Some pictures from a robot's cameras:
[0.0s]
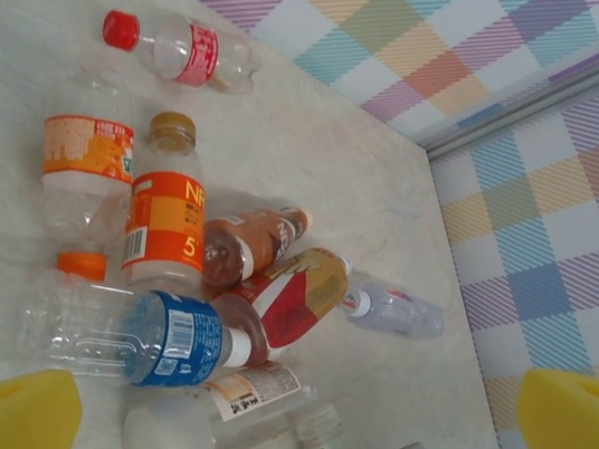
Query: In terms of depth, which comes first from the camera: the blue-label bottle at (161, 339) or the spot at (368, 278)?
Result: the blue-label bottle at (161, 339)
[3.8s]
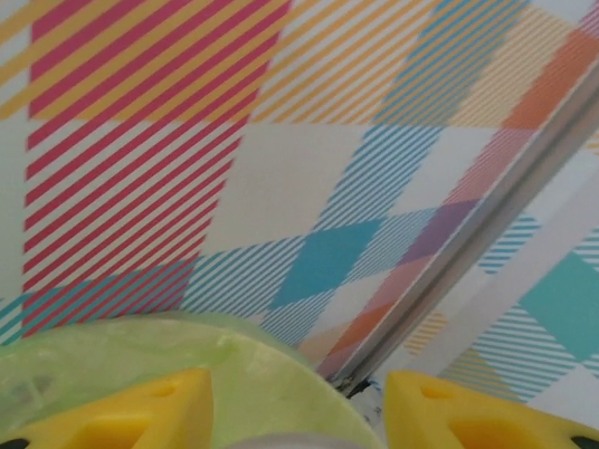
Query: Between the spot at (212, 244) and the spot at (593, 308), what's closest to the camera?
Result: the spot at (212, 244)
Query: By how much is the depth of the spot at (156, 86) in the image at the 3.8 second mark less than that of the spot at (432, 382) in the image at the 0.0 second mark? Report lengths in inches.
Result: 18.9in
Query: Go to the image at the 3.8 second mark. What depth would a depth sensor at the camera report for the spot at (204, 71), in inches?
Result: around 6.4in
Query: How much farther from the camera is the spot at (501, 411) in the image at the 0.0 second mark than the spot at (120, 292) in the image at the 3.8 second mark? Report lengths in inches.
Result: 21.7in
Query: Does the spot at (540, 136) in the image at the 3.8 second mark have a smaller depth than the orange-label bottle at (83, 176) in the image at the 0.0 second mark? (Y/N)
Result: N
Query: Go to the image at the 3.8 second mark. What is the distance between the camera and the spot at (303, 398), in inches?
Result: around 10.4in
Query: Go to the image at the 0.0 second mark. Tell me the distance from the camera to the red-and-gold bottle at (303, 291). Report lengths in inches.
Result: around 15.2in
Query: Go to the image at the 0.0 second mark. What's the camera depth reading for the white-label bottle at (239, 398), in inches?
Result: around 12.3in
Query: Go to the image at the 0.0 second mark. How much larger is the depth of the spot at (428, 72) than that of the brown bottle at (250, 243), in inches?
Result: around 14.4in
